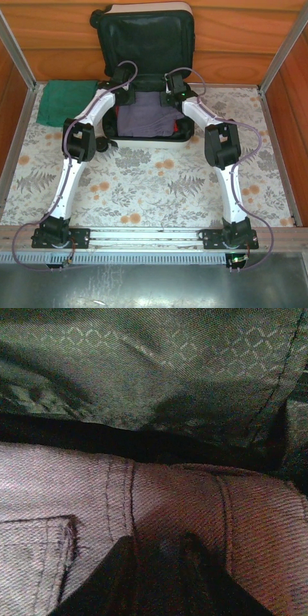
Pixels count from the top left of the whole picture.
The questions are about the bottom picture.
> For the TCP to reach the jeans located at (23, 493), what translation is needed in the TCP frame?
5.4 cm left; 1.6 cm up; 1.3 cm forward
